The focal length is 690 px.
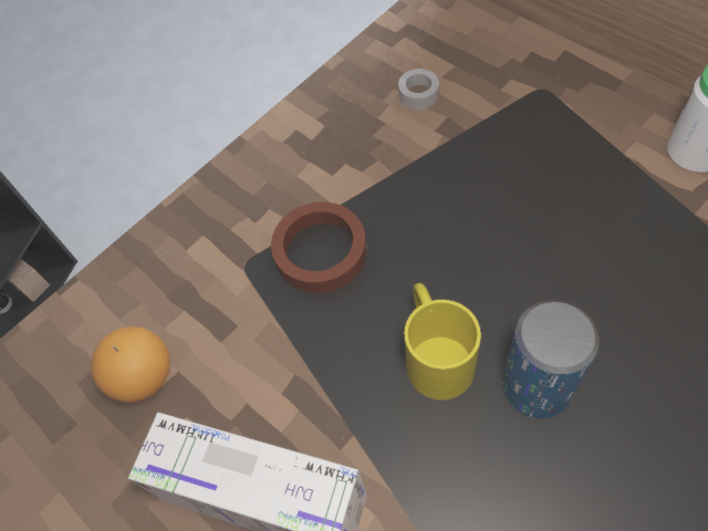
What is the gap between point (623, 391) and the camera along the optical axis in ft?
2.139

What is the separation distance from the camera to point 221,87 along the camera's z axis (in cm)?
199.0

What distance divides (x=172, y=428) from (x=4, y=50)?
2.018 metres

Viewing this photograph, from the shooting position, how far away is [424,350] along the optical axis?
68.7 centimetres

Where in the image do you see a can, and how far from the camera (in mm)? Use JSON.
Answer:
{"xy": [549, 357], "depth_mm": 547}

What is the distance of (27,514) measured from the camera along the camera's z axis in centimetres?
64.6

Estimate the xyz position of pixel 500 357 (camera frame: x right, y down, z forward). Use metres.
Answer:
(0.145, 0.091, 0.680)

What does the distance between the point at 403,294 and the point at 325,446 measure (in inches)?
6.97

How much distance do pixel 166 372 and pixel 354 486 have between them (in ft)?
0.773

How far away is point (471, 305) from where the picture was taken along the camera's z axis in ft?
2.333

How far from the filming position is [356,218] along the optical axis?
75.0 centimetres

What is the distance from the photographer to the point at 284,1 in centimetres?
215.6

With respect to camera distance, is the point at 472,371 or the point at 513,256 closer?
the point at 472,371

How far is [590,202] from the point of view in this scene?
76.1 centimetres

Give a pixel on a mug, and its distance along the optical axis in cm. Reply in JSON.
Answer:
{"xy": [440, 344], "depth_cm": 68.8}

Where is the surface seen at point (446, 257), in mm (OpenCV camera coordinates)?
(100, -9, 743)

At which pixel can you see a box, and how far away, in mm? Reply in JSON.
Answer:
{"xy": [247, 479], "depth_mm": 547}

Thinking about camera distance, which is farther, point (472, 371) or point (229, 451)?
point (472, 371)

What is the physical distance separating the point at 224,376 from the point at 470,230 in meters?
0.308

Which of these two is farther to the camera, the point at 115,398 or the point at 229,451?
the point at 115,398
